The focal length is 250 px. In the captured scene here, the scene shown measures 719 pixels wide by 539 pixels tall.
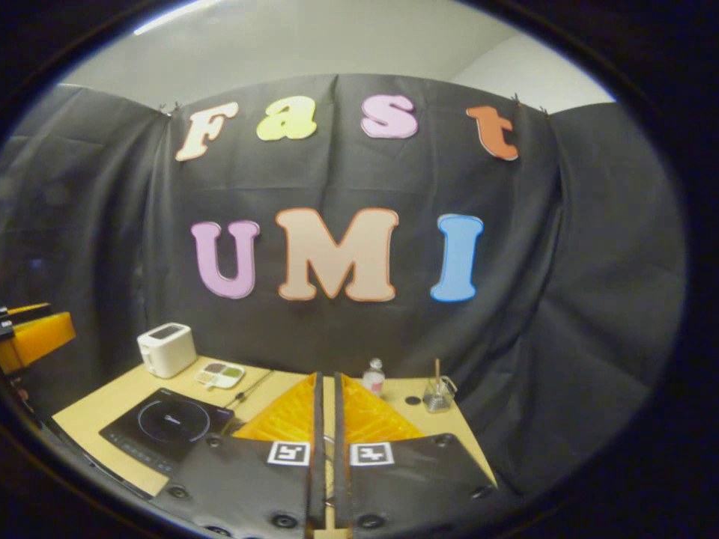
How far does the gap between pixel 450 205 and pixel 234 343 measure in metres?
0.94

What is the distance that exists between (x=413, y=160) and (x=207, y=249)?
2.587 ft

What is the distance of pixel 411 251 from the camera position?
754mm

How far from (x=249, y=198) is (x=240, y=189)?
0.06 m

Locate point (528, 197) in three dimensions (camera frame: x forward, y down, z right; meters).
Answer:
(0.763, -0.331, 0.698)

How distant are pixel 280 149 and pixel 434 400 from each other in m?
1.04

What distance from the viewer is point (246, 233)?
2.347 feet

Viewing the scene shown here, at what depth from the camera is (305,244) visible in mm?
732

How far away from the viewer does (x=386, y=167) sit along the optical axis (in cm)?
73.5

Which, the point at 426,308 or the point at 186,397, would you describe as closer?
the point at 186,397

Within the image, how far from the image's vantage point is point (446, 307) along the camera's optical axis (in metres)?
0.78

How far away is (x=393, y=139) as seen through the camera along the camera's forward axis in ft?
2.41

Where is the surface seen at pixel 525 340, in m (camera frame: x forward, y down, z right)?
(0.796, 0.322, 0.708)

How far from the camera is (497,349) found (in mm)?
803

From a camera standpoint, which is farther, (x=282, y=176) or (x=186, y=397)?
(x=282, y=176)

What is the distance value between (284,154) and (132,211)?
2.407 ft

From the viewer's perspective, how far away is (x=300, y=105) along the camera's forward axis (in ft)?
2.31

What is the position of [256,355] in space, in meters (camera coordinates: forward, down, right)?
(0.765, 0.355, -0.367)

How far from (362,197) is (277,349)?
655 millimetres

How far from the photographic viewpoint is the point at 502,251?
2.545 ft

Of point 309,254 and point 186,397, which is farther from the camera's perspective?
point 309,254
